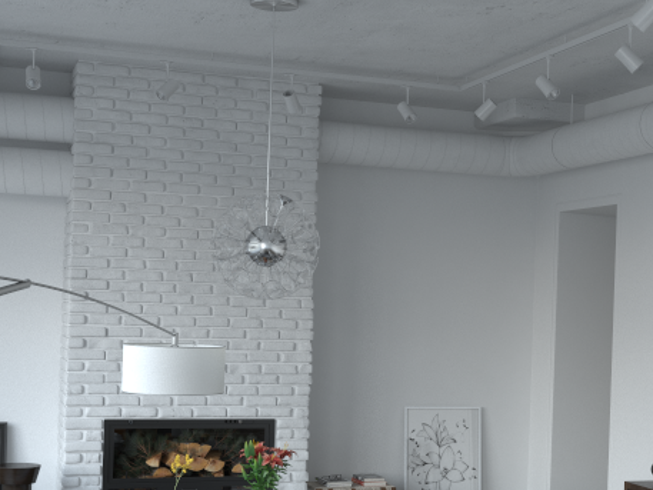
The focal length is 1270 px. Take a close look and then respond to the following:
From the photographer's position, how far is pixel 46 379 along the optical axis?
9.13 metres

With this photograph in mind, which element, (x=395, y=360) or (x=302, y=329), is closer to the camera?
(x=302, y=329)

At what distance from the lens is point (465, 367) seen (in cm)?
995

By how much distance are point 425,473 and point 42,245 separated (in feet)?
10.9

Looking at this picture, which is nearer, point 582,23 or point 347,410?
point 582,23

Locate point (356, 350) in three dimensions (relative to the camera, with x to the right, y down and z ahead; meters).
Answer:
(0.23, 0.81, 9.73)

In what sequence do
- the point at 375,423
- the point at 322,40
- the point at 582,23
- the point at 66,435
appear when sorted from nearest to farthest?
1. the point at 582,23
2. the point at 322,40
3. the point at 66,435
4. the point at 375,423

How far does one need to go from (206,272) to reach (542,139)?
2.58 meters

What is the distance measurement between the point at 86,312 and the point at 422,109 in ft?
10.1

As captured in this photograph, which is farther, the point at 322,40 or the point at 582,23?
the point at 322,40

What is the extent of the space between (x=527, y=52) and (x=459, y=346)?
3.05 meters

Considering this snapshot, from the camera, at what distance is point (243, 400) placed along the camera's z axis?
889 cm

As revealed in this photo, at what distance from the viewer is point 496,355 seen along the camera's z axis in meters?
10.0

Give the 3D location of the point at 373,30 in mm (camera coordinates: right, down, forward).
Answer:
(273, -1215, 7277)

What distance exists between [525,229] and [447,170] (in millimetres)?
976

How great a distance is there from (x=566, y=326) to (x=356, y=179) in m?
1.99

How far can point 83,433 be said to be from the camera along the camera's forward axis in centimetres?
861

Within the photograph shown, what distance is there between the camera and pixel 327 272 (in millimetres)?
9693

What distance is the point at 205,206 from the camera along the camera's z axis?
8.87 metres

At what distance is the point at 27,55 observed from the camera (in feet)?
28.3

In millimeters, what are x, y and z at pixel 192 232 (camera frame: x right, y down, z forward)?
(-907, -84, 8828)

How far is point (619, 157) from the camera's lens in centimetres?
825

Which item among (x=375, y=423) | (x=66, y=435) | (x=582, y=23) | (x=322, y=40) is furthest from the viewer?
(x=375, y=423)
